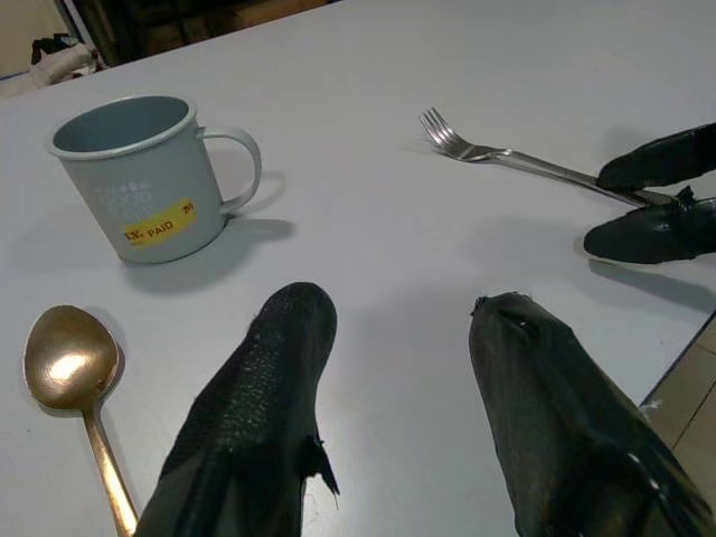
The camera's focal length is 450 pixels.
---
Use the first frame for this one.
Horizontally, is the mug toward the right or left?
Left.

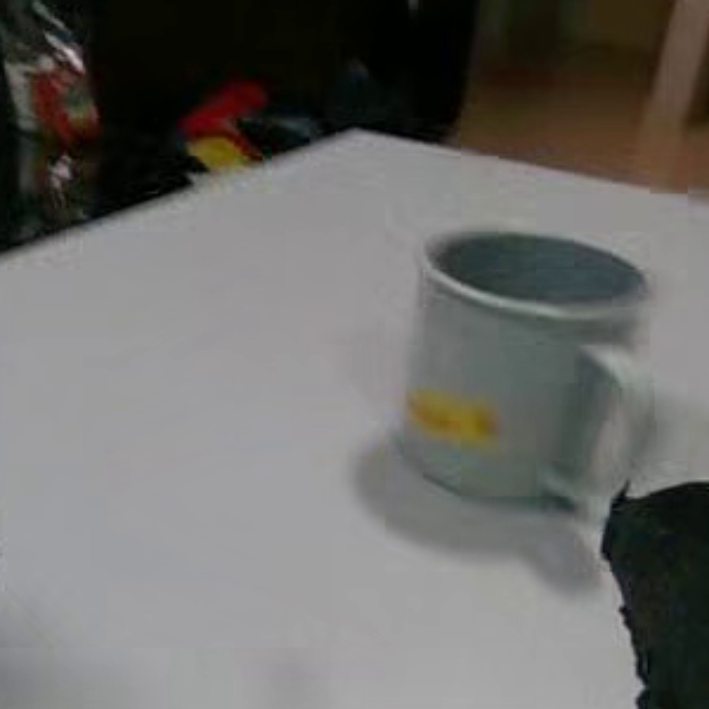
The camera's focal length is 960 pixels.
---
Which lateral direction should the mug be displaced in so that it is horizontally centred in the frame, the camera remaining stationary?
Left.

